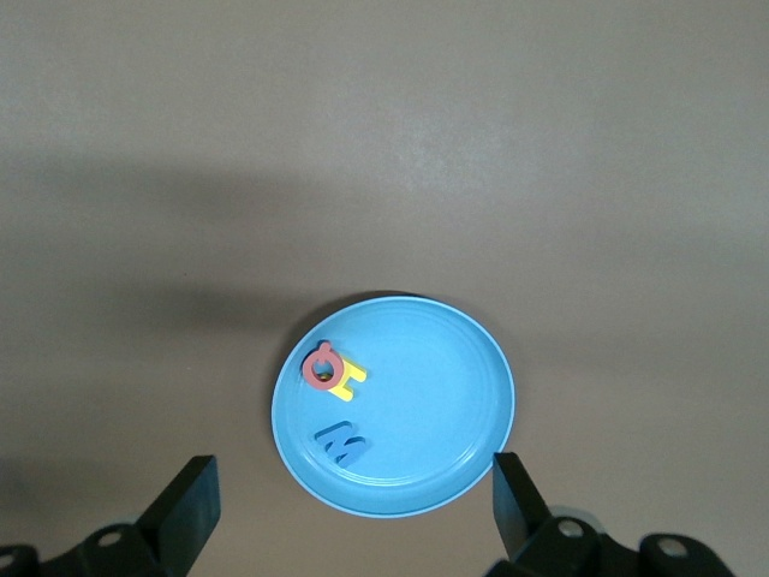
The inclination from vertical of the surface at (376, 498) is 50°.
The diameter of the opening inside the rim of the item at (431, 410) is 18.8 centimeters.
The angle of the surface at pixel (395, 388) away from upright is 89°.
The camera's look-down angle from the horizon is 75°.
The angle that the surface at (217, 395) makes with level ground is 0°.
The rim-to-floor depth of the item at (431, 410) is 1.9 centimeters.
